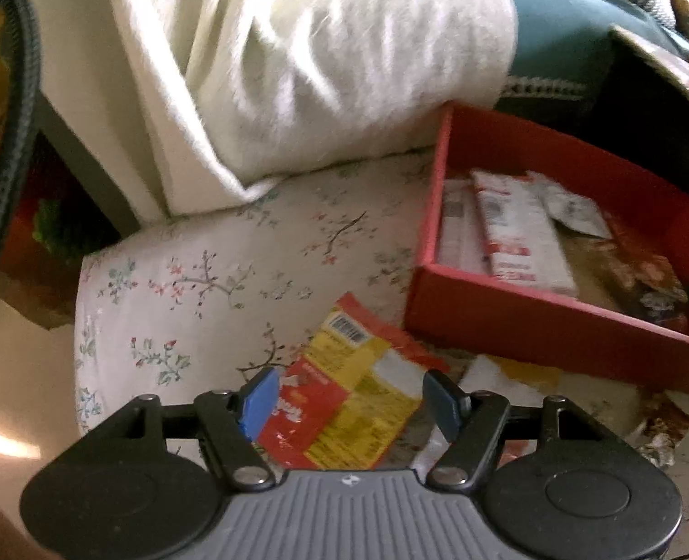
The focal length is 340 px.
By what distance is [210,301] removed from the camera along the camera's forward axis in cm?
21.3

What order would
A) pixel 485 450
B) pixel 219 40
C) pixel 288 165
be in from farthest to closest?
pixel 288 165 → pixel 219 40 → pixel 485 450

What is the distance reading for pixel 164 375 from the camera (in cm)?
18.7

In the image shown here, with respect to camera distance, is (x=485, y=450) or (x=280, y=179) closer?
(x=485, y=450)

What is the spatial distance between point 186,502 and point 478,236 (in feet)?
0.697

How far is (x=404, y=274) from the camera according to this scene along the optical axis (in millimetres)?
224

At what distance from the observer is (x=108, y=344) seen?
197 millimetres

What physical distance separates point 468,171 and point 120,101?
0.276 meters

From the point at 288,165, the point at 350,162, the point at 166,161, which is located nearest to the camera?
the point at 166,161

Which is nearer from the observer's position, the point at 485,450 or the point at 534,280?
the point at 485,450

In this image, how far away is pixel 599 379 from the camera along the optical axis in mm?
174

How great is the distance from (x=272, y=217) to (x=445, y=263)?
131 millimetres

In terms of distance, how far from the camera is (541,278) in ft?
0.577

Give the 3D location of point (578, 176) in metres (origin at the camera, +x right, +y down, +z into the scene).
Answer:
(0.207, -0.095, 0.239)

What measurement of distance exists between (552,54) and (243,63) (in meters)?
0.263

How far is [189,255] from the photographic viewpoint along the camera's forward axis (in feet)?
0.766

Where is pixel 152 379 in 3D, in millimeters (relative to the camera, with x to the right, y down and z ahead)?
(-123, 62, 185)

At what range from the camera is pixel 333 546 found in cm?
4.1

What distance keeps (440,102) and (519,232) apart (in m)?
0.119

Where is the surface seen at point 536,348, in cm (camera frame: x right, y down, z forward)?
(10.8, 3.8, 16.7)

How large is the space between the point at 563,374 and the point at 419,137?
0.216 metres

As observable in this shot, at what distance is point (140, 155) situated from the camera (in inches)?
7.85

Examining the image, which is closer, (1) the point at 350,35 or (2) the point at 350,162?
(1) the point at 350,35
